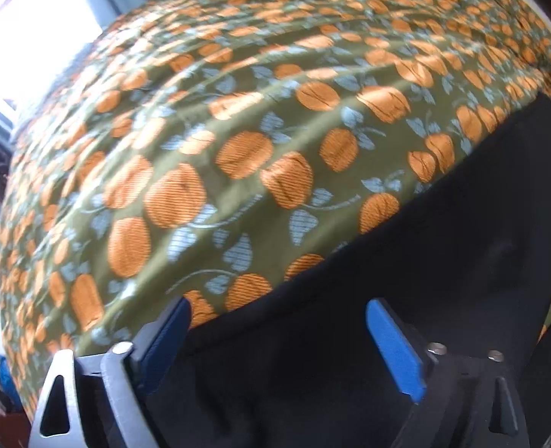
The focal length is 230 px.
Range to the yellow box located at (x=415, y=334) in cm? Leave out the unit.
can't see any yellow box

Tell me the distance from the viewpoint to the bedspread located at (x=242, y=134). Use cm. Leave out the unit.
16.2

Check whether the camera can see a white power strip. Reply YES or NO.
NO

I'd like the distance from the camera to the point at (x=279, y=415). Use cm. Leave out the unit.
10.4

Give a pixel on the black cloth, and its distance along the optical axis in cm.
(x=433, y=248), 13.0 centimeters

